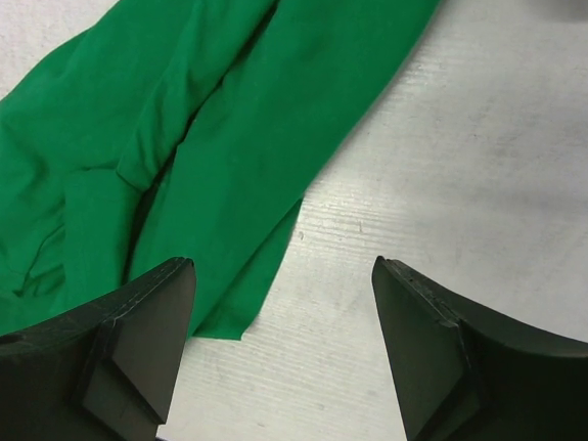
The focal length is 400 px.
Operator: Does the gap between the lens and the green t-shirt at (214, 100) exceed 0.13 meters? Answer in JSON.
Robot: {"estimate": true}
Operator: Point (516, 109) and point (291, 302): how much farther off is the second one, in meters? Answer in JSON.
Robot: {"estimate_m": 0.072}
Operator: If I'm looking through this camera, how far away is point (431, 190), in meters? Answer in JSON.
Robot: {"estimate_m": 0.231}
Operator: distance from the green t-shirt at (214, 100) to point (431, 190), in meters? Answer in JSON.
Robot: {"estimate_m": 0.138}
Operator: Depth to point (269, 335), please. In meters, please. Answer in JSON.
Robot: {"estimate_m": 0.292}
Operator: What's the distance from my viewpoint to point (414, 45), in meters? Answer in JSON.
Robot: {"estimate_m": 0.212}
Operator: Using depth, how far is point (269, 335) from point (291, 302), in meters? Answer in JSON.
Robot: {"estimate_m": 0.034}
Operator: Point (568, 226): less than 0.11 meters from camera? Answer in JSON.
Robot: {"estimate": false}
